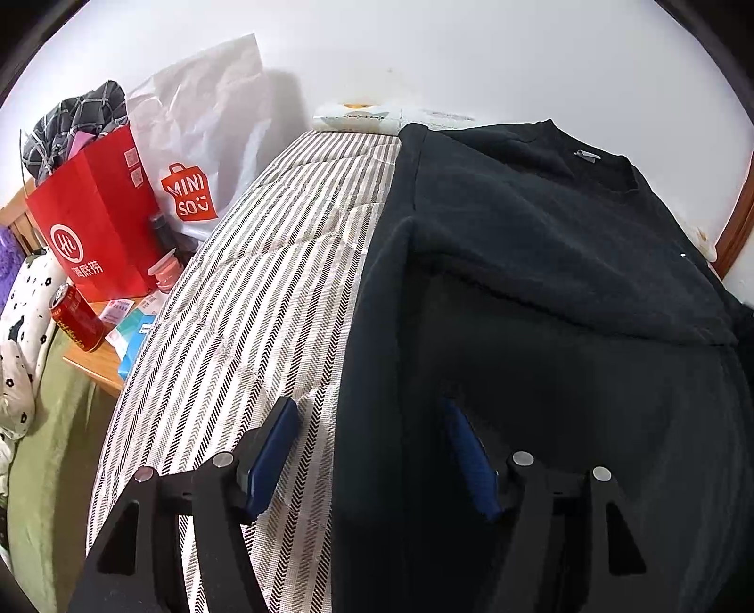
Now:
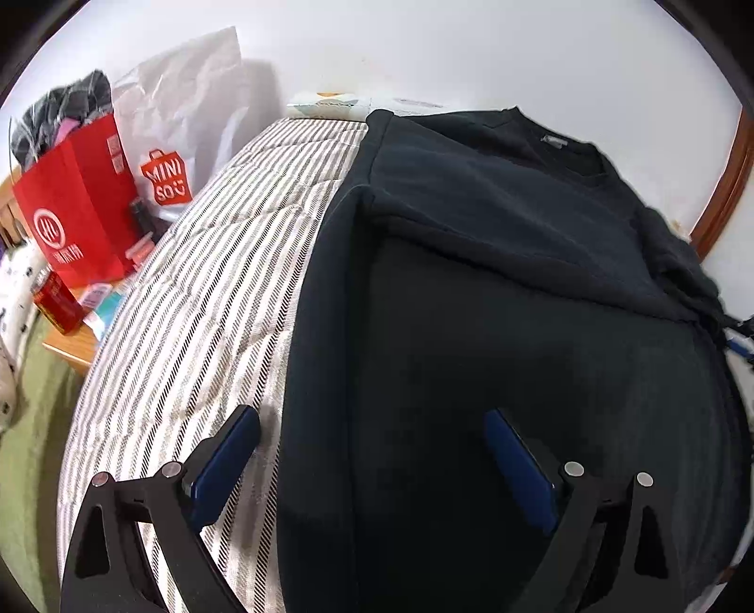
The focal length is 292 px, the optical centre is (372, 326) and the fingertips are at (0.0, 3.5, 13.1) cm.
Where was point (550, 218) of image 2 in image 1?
[588, 244]
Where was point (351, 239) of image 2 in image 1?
[403, 280]
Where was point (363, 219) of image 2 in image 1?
[413, 256]
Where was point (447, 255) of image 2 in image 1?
[498, 296]
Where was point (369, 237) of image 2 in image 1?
[418, 275]
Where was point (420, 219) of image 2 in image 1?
[472, 258]
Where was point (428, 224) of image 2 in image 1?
[482, 264]
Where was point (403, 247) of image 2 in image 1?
[452, 284]
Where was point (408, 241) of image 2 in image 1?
[458, 279]
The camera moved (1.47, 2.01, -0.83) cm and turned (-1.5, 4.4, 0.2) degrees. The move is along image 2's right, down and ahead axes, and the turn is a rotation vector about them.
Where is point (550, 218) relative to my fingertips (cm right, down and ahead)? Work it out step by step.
In image 1: (588, 244)
Lens distortion: too large to triangulate
Depth ≈ 20.4 cm
Right of the camera ≈ 15.3 cm
Down from the camera ≈ -9.2 cm
Offset = (right, down, depth) − fingertips = (15.3, -9.2, 20.4) − (0.0, 3.5, 13.1) = (15.3, -12.7, 7.3) cm
Between the fingers? no
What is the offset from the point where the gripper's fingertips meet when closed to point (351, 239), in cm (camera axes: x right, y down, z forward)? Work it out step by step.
In image 1: (403, 280)
Lens distortion: too large to triangulate
Depth ≈ 14.2 cm
Right of the camera ≈ -1.1 cm
Down from the camera ≈ -4.4 cm
Offset = (right, down, depth) − fingertips = (-1.1, -4.4, 14.2) − (0.0, 3.5, 13.1) = (-1.1, -7.9, 1.1) cm
Between the fingers? no
